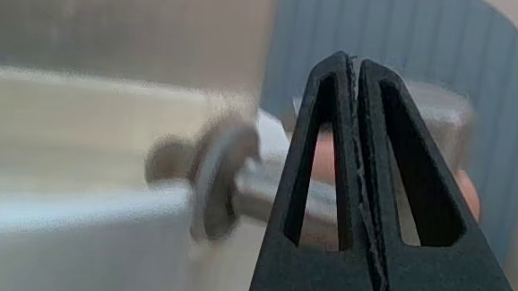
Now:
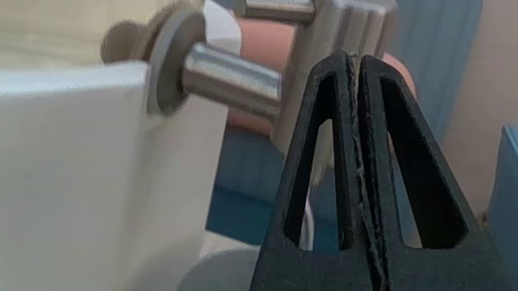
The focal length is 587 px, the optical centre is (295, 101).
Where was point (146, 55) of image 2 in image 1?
[192, 174]
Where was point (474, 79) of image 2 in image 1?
out of view
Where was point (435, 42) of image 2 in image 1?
[495, 148]
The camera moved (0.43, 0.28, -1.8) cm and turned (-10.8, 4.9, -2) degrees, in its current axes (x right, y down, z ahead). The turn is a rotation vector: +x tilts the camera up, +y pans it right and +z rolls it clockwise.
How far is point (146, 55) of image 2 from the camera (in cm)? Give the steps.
In image 1: (192, 174)
Lens distortion: small
With the camera's turn undone = (192, 174) rotated by (10.8, -4.9, 2) degrees = (139, 59)
Shift in x = 139 - 146 = -7 px, too small to triangulate
Depth ≈ 16.8 cm
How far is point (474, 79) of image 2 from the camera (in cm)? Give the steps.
In image 1: out of view, so can't triangulate
Depth ≈ 105.4 cm
